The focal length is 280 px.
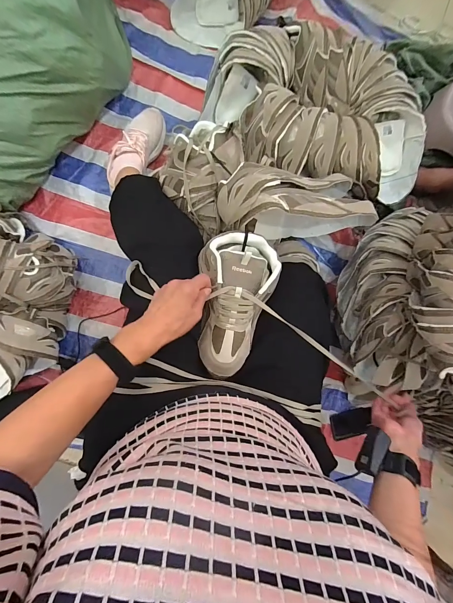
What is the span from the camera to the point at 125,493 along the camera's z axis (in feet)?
0.647

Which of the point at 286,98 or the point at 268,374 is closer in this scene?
the point at 268,374

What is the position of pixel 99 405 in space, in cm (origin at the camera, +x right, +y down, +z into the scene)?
(-15.3, 12.6, 34.2)

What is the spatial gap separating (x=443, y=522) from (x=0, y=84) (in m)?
1.594

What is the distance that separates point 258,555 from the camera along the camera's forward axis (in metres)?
0.179

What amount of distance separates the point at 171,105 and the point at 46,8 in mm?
375

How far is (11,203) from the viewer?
26.84 inches

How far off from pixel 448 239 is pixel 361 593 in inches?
25.25

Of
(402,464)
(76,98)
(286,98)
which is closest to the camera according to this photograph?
(402,464)

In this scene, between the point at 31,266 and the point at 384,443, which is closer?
the point at 384,443

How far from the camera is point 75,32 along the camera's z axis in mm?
571

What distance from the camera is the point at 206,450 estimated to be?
0.876 feet

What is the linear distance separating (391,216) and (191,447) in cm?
77.4

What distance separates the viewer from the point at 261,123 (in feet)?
1.946

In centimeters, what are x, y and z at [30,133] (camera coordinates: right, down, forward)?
(-42.9, -36.8, 62.0)

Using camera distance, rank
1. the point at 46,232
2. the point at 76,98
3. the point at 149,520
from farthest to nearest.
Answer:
the point at 46,232 → the point at 76,98 → the point at 149,520

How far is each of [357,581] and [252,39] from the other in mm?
851

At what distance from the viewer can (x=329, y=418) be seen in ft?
2.793

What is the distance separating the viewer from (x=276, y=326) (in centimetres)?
51.8

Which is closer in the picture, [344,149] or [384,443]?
[384,443]

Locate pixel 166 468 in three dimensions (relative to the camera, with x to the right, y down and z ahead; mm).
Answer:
(-46, 129, 218)

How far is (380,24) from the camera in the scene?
3.065ft

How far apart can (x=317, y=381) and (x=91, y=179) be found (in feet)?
2.579
